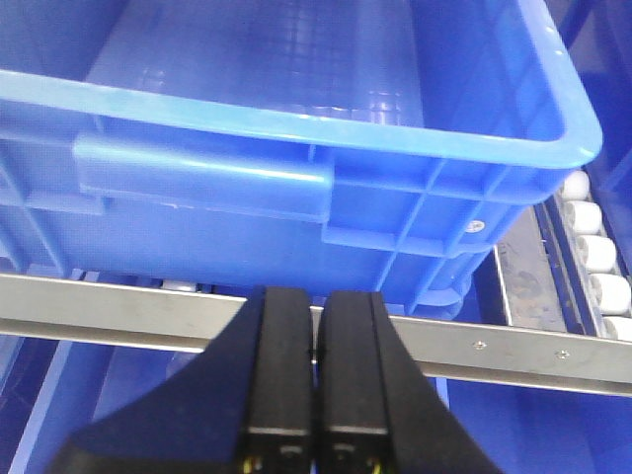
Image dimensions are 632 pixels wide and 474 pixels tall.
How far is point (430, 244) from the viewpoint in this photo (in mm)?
255

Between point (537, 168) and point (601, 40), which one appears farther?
point (601, 40)

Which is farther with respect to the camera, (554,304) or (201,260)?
(554,304)

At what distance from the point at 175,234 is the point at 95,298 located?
8.3 cm

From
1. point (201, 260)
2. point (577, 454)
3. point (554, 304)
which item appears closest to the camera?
point (201, 260)

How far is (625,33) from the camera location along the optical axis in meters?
0.411

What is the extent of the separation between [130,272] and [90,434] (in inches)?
9.77

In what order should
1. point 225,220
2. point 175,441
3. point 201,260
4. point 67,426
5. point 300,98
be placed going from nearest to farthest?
point 175,441 → point 225,220 → point 201,260 → point 300,98 → point 67,426

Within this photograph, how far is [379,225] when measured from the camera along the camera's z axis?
249mm

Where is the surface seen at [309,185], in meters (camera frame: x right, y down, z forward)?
(0.002, -0.012, 0.202)

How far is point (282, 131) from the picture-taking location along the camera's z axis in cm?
18.8

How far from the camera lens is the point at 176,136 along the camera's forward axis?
20.0 centimetres

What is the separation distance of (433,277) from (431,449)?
0.210m

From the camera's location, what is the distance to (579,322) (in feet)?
1.139

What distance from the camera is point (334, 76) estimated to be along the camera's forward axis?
458 mm

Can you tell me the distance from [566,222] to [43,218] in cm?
38.8

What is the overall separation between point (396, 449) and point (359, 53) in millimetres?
457

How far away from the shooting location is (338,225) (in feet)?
0.824

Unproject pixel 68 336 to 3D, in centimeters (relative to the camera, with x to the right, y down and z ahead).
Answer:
(-16.4, 8.4, 34.2)

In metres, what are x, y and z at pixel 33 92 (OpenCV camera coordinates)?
(-0.103, -0.046, 0.186)

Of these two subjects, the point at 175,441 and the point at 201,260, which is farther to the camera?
the point at 201,260

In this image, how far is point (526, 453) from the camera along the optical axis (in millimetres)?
769

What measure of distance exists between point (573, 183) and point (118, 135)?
15.63 inches
